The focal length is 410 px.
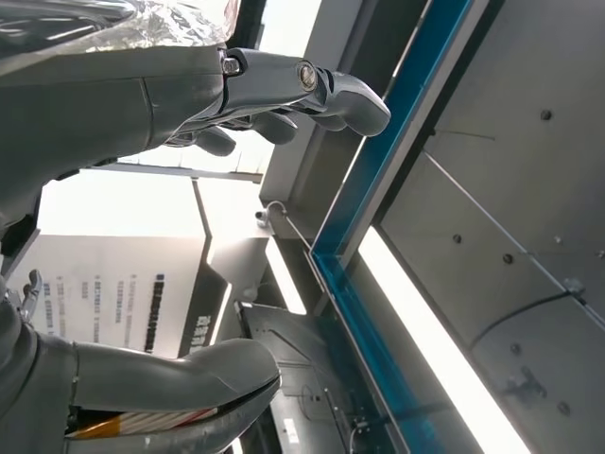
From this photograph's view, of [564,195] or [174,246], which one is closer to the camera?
[564,195]

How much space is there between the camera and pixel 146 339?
3490mm

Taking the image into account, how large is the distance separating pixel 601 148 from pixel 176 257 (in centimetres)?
263.9

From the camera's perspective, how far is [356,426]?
1.705 metres

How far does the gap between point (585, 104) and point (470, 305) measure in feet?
3.745

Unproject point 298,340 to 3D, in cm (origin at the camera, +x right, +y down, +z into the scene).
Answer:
(-2.5, 54.7, 198.4)

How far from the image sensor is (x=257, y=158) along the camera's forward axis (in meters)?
3.970

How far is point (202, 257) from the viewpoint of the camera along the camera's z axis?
3171 millimetres

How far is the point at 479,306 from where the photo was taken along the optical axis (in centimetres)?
231.1

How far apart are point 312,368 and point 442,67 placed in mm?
1430

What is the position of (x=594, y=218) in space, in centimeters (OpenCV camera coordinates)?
(125.1, -3.4, 183.5)

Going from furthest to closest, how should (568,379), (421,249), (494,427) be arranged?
1. (421,249)
2. (568,379)
3. (494,427)

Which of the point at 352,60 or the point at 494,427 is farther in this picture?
the point at 352,60

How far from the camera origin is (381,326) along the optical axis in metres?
2.168

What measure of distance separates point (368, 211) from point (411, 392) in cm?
90.9

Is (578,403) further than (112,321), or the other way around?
(112,321)

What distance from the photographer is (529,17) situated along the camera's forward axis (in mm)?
2074

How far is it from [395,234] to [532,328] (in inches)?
41.65

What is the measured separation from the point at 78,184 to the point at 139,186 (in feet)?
1.531

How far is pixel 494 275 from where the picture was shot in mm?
2229

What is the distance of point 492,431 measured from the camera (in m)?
1.408

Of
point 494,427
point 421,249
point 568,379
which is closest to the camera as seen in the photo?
point 494,427

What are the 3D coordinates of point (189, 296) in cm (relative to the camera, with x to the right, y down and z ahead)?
(-94.9, 58.0, 336.6)
